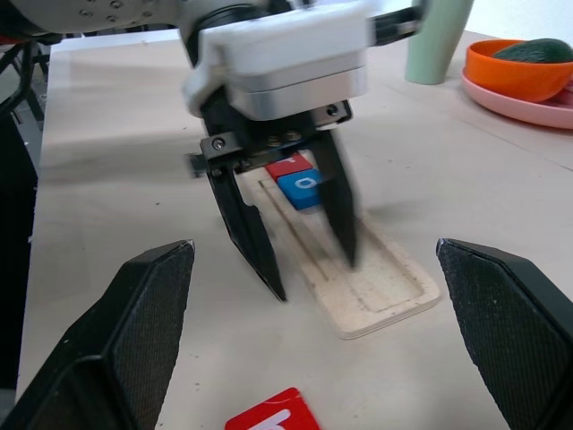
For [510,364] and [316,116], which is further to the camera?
[316,116]

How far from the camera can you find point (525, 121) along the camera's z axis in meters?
0.328

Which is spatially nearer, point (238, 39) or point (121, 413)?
point (121, 413)

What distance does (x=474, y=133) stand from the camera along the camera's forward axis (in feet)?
1.019

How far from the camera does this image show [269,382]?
140mm

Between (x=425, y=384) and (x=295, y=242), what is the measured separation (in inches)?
3.80

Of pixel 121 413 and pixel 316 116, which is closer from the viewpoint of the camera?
pixel 121 413

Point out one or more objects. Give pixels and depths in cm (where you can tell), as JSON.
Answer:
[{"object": "wooden tray", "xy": [380, 287], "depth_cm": 17.6}, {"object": "red letter block", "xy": [288, 166]}]

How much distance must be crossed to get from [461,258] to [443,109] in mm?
319

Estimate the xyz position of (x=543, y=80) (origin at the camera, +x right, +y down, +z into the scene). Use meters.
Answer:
(0.257, -0.133, 0.344)

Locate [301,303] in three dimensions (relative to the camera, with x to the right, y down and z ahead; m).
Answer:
(0.009, 0.043, 0.171)

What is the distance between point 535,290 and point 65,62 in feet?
2.132

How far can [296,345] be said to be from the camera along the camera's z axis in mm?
153

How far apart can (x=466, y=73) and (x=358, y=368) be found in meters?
0.359

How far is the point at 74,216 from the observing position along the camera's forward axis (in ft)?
0.766

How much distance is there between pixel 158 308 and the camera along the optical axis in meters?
0.075

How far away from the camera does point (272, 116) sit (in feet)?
0.372

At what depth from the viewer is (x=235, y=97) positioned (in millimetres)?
122
